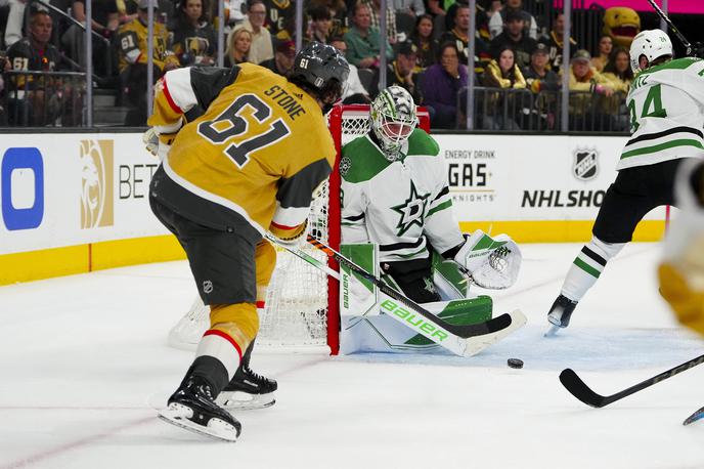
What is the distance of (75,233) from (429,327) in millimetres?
4421

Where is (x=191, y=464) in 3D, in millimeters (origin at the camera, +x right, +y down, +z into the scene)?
(-364, 522, 5164)

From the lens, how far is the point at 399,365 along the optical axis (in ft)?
24.9

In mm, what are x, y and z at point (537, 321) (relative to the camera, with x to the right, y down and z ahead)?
(779, 363, 9531)

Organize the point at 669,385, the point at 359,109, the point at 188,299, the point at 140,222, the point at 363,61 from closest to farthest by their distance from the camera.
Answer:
the point at 669,385 < the point at 359,109 < the point at 188,299 < the point at 140,222 < the point at 363,61

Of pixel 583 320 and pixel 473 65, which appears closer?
pixel 583 320

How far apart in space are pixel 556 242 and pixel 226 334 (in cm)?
1016

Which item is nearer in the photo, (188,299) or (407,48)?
(188,299)

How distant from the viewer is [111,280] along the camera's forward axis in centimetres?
1143

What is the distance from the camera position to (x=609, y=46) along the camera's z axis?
16.9m

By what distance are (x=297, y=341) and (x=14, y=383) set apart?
1420mm

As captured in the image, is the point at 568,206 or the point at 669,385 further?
the point at 568,206

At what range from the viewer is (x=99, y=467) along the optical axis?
511cm

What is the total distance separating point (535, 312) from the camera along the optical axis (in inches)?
392

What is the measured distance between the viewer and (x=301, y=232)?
6.19 meters

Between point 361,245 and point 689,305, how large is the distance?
4603mm

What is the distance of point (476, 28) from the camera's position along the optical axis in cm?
1584

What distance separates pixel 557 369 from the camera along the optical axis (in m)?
7.58

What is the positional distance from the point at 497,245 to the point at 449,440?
259 cm

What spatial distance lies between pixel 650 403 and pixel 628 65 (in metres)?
10.6

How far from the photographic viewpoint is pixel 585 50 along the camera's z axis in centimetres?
1650

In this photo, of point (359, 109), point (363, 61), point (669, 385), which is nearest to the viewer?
point (669, 385)

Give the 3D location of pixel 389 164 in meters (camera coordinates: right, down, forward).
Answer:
(0.13, -0.25, 7.98)
